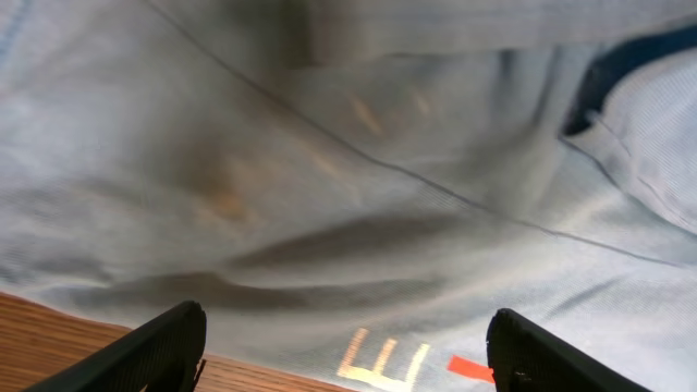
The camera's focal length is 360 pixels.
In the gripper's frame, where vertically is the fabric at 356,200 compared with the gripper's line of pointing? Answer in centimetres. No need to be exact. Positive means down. -2
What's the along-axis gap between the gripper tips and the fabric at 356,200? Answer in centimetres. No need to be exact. 3
